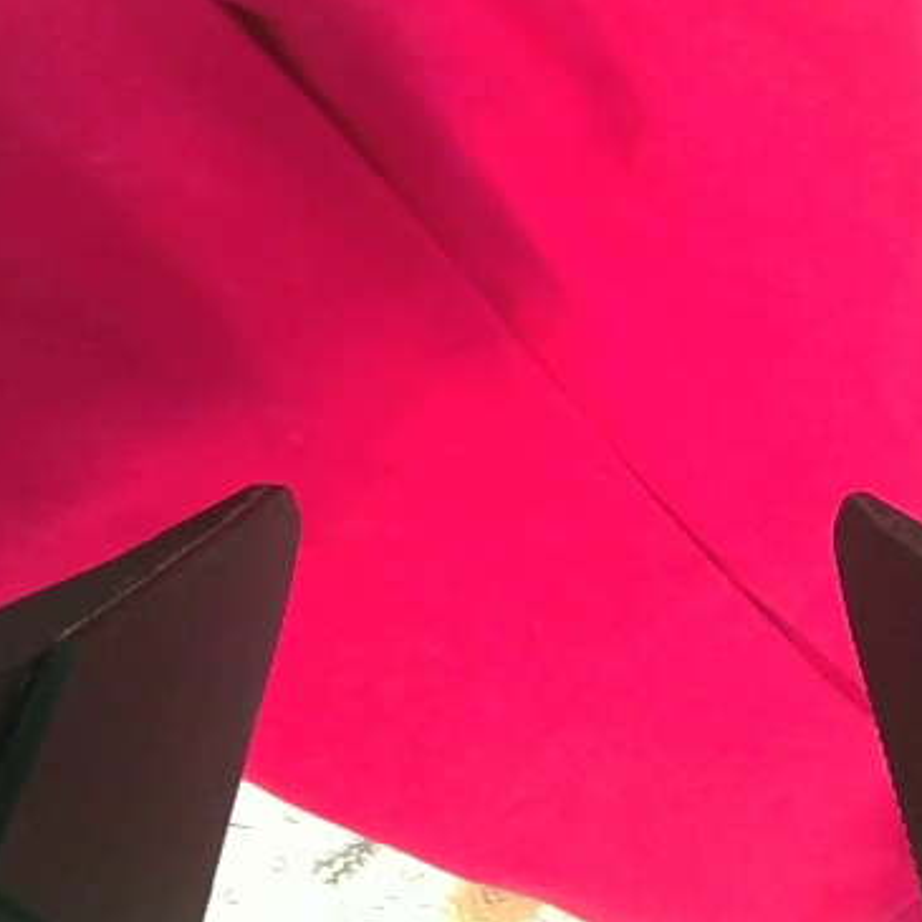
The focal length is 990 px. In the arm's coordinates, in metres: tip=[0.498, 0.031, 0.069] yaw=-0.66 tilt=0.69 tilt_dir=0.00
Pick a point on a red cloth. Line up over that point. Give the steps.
Red cloth: at (493, 162)
Spot straight below the gripper: (414, 381)
Offset right in the picture ~ 0.017 m
Offset up in the picture ~ 0.040 m
Picture right, in the arm's axes = (cos(yaw), sin(yaw)) = (cos(-0.66), sin(-0.66)) = (0.790, -0.613)
Picture up, in the arm's axes = (-sin(yaw), cos(yaw)) = (0.613, 0.790)
Move = offset right * picture right + offset up * picture up = 0.017 * (0.790, -0.613) + 0.040 * (0.613, 0.790) = (0.038, 0.021) m
Goal = tip + move = (0.498, 0.031) + (0.038, 0.021) = (0.536, 0.052) m
Length of the move = sqrt(0.038**2 + 0.021**2) = 0.043 m
Already lined up (within 0.02 m)? 0.043 >= 0.02, so no
